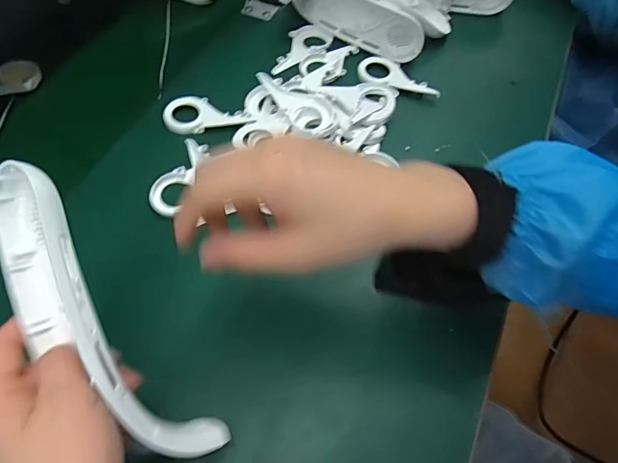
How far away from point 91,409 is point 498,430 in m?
0.427

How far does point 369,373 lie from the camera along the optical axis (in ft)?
1.070

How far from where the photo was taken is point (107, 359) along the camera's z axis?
0.759ft

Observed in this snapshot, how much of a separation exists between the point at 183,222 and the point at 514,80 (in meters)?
0.441

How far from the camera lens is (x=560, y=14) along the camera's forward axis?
548mm

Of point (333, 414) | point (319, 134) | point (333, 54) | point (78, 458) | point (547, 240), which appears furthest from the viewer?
point (333, 54)

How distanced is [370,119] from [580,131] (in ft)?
1.733

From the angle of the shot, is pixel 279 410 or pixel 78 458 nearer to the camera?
pixel 78 458

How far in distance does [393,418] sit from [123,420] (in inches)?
7.17

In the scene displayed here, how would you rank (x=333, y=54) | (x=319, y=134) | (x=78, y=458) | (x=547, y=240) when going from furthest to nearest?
(x=333, y=54)
(x=319, y=134)
(x=547, y=240)
(x=78, y=458)

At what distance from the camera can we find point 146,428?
0.782 ft

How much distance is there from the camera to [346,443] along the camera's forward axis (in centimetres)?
31.5

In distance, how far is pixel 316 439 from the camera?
0.318 m

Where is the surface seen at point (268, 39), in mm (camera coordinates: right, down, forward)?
(-48, -228, 517)

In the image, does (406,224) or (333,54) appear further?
(333,54)

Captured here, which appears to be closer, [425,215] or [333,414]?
[425,215]

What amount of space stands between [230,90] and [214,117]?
0.150 ft

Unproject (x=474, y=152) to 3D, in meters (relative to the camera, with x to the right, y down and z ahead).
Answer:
(0.167, -0.080, 0.440)

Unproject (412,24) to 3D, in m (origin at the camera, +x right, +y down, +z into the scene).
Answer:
(0.112, -0.224, 0.473)

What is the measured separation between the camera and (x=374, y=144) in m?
0.423

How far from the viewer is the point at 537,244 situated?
9.33 inches

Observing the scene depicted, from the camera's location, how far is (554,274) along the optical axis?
24.0 cm

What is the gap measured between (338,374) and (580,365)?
384 millimetres
